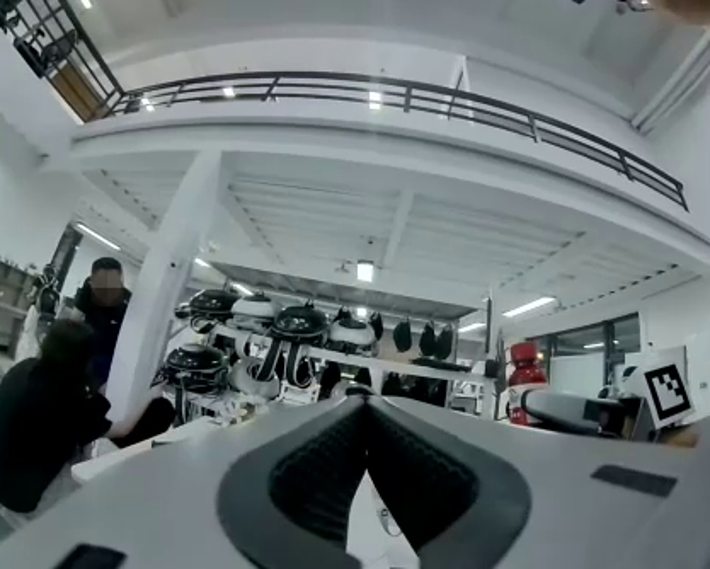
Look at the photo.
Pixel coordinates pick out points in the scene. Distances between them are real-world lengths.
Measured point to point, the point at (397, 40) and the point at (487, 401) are 398 cm apart.
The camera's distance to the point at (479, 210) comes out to 220 cm.
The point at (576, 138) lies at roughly 203 cm from the camera.
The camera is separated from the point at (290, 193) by 254 cm.
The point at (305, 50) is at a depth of 277 cm.
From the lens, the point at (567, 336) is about 460 cm away.
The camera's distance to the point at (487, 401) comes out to 129 cm.
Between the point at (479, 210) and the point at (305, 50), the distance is 321 cm.
